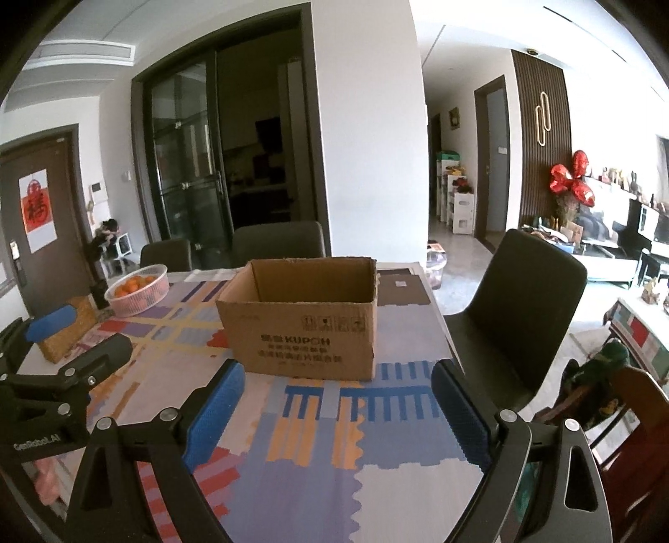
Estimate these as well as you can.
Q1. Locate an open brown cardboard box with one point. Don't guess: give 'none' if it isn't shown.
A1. (301, 334)

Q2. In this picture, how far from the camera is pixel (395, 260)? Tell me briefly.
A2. 1591 millimeters from the camera.

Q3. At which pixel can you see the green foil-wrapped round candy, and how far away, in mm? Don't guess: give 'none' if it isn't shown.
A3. none

